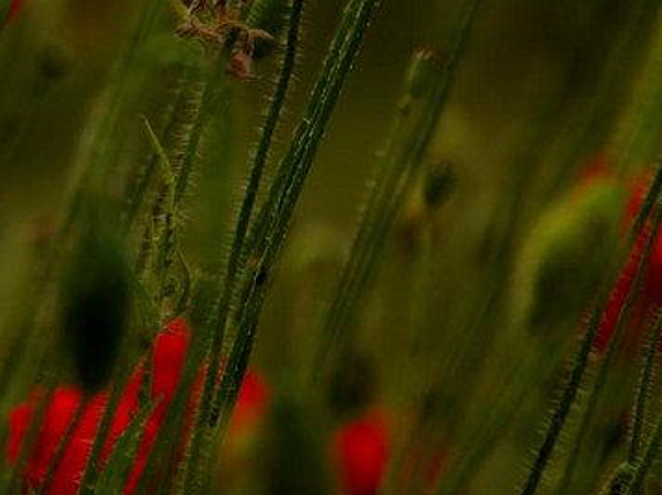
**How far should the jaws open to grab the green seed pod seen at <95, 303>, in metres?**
Close to 0.010 m.

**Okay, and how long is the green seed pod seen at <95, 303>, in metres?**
It comes to about 0.024 m.

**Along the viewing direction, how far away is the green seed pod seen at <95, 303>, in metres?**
Around 0.399 m.

